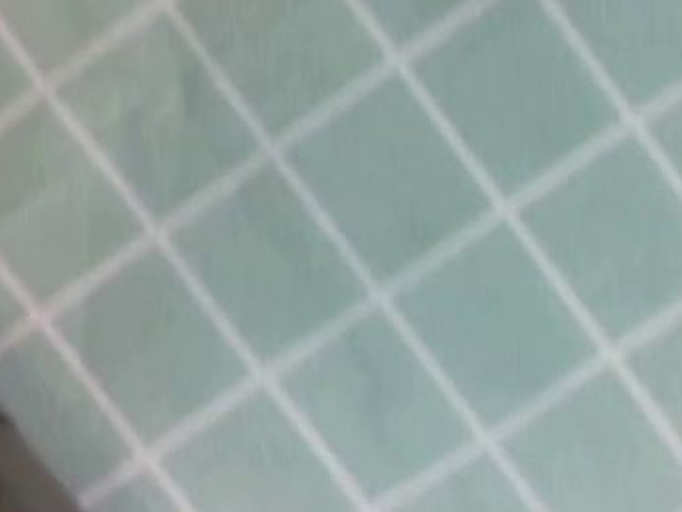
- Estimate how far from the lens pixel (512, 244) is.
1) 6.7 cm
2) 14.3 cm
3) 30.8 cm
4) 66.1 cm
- 3) 30.8 cm
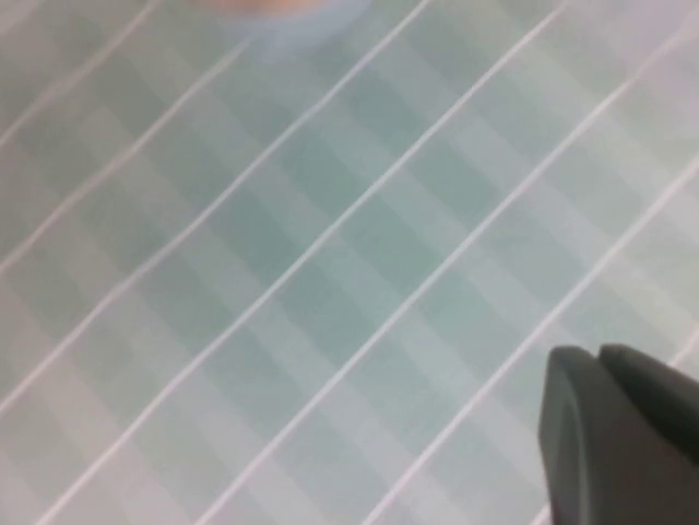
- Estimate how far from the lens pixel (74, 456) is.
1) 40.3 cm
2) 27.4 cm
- 2) 27.4 cm
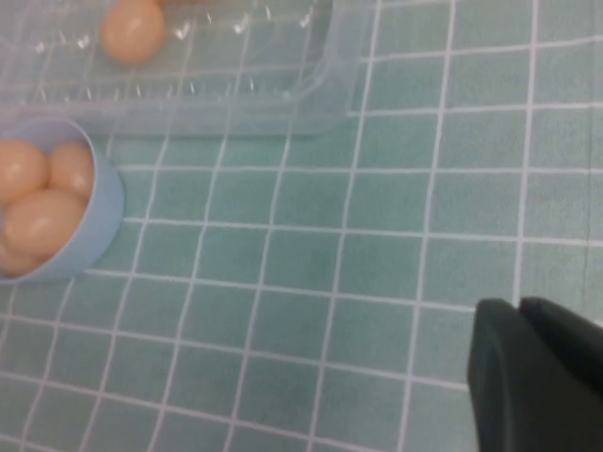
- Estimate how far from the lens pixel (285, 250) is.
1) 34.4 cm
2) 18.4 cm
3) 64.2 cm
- 1) 34.4 cm
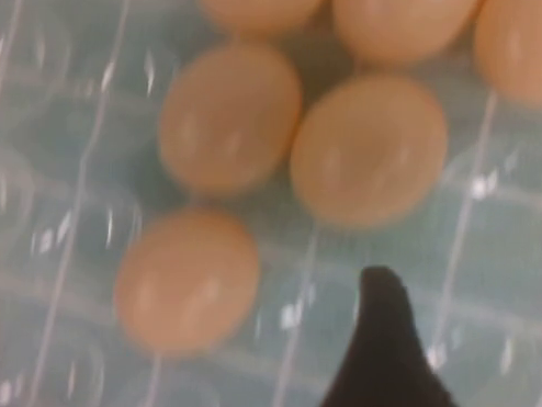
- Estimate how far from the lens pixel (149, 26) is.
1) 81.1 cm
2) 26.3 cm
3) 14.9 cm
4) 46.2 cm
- 2) 26.3 cm
